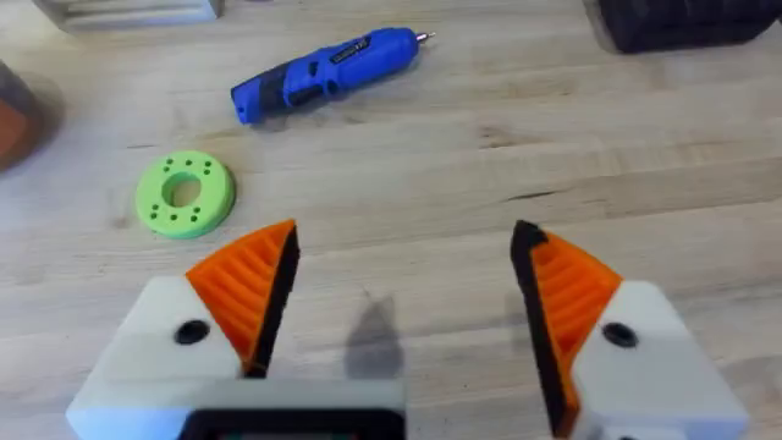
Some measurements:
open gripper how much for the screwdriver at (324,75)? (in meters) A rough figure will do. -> about 0.05 m
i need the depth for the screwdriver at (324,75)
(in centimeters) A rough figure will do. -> about 45 cm
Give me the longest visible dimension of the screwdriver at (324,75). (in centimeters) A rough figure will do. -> about 23 cm
